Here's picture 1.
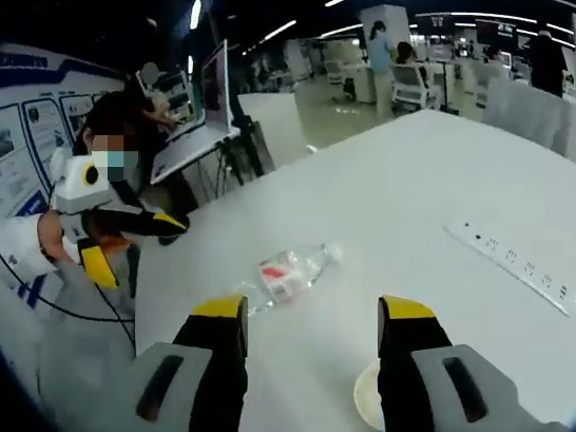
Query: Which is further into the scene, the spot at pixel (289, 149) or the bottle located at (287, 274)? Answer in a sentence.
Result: Between the spot at pixel (289, 149) and the bottle located at (287, 274), the object deeper in the scene is the spot at pixel (289, 149).
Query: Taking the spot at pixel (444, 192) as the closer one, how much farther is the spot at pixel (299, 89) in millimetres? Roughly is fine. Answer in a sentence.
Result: Behind the spot at pixel (444, 192), at a greater camera distance, sits the spot at pixel (299, 89), by 4475 mm.
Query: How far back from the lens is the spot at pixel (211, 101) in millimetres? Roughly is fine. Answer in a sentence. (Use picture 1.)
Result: Along the camera's viewing axis, the spot at pixel (211, 101) is 615 mm out.
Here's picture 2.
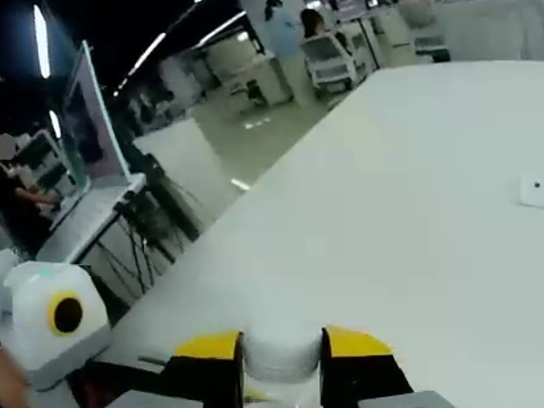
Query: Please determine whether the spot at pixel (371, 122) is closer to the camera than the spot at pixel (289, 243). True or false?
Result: False
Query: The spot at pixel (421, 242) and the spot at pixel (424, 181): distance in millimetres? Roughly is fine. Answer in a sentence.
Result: Measured point to point, the spot at pixel (421, 242) and the spot at pixel (424, 181) are 108 mm apart.
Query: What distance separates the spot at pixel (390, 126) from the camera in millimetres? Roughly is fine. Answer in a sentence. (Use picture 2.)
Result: Relative to the camera, the spot at pixel (390, 126) sits at a depth of 494 mm.
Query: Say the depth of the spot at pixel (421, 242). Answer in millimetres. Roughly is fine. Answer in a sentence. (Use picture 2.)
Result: The distance from the camera to the spot at pixel (421, 242) is 267 mm.
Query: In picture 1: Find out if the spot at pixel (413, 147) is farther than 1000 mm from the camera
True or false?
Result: False
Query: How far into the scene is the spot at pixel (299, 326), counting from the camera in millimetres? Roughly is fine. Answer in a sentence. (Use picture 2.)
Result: The spot at pixel (299, 326) has a depth from the camera of 107 mm.
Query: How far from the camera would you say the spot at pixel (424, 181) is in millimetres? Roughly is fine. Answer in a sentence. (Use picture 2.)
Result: Measured from the camera, the spot at pixel (424, 181) is 335 mm away.
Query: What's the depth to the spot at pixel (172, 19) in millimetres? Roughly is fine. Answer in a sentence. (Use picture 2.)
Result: The range from the camera to the spot at pixel (172, 19) is 4116 mm.
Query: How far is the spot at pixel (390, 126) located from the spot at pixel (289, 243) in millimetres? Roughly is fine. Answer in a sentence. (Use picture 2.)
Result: The real-world distance between the spot at pixel (390, 126) and the spot at pixel (289, 243) is approximately 315 mm.
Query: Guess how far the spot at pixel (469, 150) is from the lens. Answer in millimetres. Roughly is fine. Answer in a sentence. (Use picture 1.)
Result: Looking through the camera, the spot at pixel (469, 150) is about 449 mm away.
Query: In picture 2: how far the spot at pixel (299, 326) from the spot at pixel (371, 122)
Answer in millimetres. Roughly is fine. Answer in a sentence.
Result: Going straight from the spot at pixel (299, 326) to the spot at pixel (371, 122) covers 531 mm.
